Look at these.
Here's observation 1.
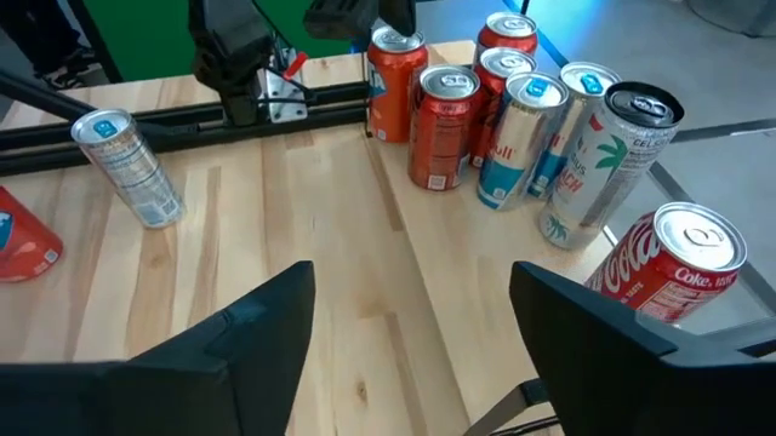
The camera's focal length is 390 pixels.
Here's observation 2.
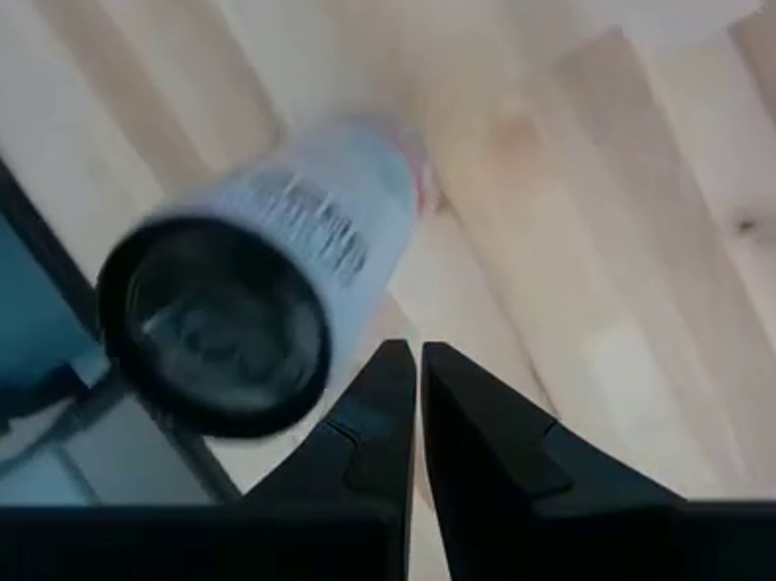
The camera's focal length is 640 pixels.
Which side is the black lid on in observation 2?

left

